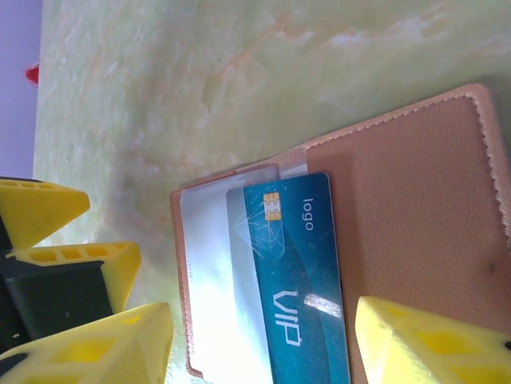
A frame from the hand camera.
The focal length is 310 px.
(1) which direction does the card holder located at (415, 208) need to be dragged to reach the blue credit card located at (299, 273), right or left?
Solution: left
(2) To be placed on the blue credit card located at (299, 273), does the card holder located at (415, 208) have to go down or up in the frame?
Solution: down
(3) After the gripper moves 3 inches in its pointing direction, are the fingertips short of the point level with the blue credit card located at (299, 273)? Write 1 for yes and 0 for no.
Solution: 0
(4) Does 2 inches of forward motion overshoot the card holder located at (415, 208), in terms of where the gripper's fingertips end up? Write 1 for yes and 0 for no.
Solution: 1
